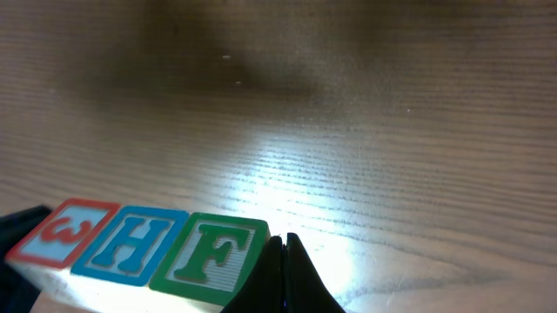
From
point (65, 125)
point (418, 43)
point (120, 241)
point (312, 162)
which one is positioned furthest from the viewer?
point (65, 125)

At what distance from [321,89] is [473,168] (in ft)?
0.34

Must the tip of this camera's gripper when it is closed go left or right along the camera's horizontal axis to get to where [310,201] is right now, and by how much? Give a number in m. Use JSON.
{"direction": "right", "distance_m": 0.024}

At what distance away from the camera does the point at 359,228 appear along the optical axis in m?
0.19

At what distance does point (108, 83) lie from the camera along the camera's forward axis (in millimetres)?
202

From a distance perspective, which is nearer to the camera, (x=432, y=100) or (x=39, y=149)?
(x=432, y=100)

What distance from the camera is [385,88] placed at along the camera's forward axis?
16.7 centimetres

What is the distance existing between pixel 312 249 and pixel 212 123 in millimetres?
113

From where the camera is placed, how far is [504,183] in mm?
166

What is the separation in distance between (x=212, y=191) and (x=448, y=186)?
6.19 inches

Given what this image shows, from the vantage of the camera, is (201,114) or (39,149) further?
(39,149)

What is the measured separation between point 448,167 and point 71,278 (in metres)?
0.19

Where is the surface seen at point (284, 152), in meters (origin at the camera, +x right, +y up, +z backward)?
(0.005, 0.002, -0.189)

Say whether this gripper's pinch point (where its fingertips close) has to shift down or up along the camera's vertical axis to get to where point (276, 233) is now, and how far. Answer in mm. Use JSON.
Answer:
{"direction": "down", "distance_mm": 22}

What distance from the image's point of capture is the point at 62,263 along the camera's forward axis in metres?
0.10

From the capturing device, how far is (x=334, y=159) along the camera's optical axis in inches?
7.23

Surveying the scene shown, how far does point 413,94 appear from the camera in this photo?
164 millimetres

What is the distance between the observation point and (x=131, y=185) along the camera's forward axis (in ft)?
0.72

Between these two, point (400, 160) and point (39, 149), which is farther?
point (39, 149)

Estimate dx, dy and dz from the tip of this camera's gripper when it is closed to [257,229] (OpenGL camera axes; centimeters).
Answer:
(-0.7, 0.7, -1.0)

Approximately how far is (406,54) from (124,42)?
182mm

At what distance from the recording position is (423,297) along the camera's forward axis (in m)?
0.20

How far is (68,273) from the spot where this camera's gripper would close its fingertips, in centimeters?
7.1

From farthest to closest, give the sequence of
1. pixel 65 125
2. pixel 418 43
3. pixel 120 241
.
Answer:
1. pixel 65 125
2. pixel 418 43
3. pixel 120 241

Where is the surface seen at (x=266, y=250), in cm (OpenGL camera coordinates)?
(-0.3, -2.9, -8.5)

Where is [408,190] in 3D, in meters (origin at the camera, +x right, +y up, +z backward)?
(0.084, -0.023, -0.179)

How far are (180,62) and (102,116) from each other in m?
0.08
